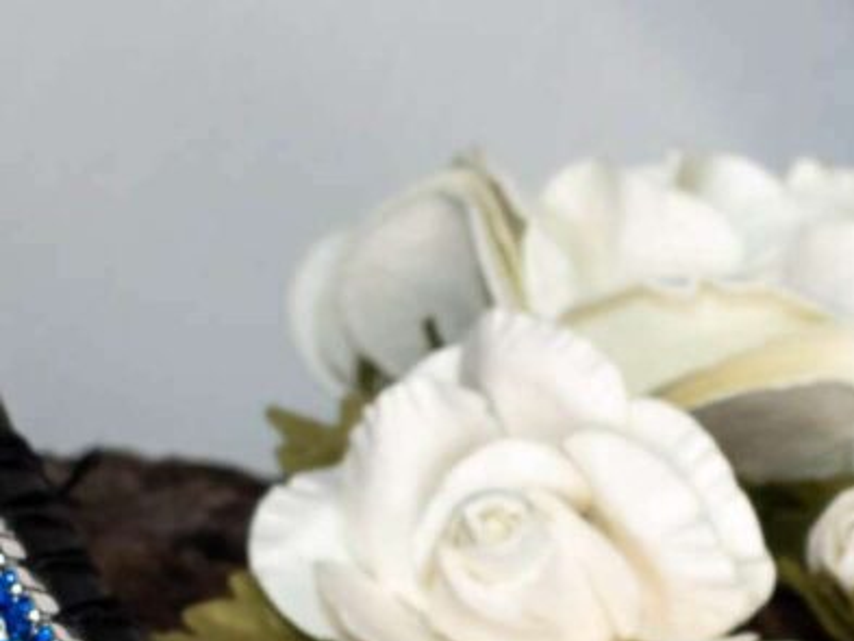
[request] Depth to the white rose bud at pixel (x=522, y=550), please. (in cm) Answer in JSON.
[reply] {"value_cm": 32.0}
